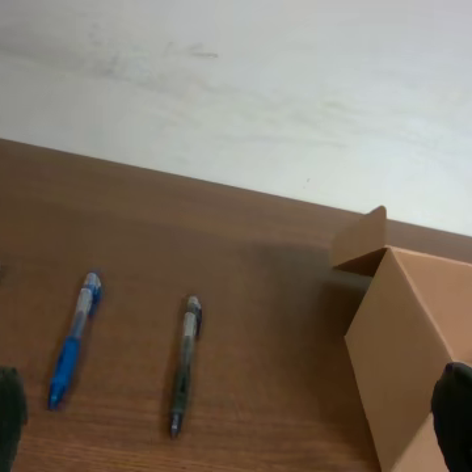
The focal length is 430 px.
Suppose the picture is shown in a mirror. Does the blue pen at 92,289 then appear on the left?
No
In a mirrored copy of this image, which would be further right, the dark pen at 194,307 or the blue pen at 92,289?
The blue pen
